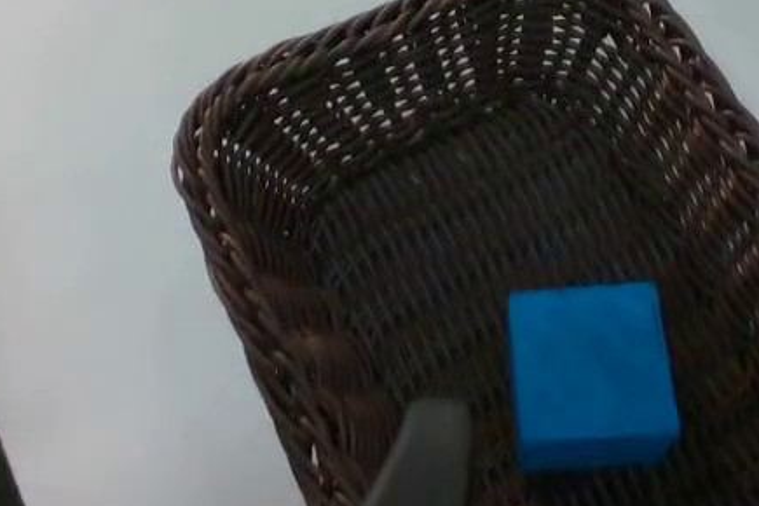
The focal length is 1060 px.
grip width for the blue cube at (590, 363) - 48 mm
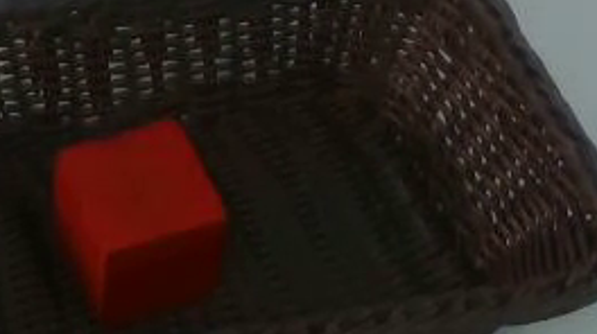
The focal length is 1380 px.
grip width for the red cube at (136, 199) - 61 mm
